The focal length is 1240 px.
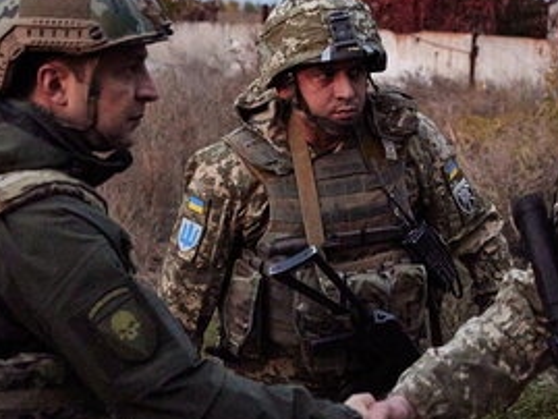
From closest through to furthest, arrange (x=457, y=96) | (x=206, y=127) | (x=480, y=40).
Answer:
(x=206, y=127) < (x=457, y=96) < (x=480, y=40)

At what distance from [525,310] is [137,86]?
117 centimetres

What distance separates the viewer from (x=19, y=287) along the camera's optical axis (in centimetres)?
270

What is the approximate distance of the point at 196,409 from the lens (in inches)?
108

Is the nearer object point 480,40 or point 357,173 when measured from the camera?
point 357,173

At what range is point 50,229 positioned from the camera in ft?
8.83

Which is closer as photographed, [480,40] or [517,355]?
[517,355]

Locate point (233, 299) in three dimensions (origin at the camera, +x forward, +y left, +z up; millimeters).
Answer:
(4281, 158, -312)

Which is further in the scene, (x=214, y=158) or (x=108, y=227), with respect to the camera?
(x=214, y=158)

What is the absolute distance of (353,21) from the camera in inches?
175

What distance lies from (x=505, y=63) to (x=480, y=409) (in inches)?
828

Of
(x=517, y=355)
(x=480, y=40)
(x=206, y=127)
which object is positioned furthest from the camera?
(x=480, y=40)

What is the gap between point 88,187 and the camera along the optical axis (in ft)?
9.44

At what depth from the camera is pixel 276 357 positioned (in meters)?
4.27

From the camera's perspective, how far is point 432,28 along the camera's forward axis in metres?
27.0

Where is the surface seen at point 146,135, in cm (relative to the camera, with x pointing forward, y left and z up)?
(1103, 118, 65)

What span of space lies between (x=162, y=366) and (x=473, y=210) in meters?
2.06

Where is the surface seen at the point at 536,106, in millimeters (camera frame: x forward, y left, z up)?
(14728, -3036, 1210)

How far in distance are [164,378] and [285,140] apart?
1834 mm

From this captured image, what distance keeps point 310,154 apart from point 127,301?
1759 mm

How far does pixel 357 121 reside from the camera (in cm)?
439

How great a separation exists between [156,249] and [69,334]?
667 centimetres

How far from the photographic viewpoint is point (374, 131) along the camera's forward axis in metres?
4.42
